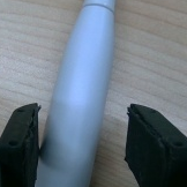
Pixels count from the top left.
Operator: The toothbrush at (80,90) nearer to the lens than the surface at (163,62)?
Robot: Yes
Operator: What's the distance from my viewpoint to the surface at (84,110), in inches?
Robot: The surface at (84,110) is at a depth of 4.1 in.
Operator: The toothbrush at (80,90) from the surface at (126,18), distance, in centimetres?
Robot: The 3D distance between the toothbrush at (80,90) and the surface at (126,18) comes to 5.6 cm.
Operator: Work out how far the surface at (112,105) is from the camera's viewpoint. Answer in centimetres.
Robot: Relative to the camera, the surface at (112,105) sits at a depth of 12.8 cm.
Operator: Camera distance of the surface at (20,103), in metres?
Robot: Measured from the camera, the surface at (20,103) is 0.125 m away.
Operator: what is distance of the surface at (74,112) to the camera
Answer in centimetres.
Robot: The surface at (74,112) appears at a camera distance of 10.3 cm.
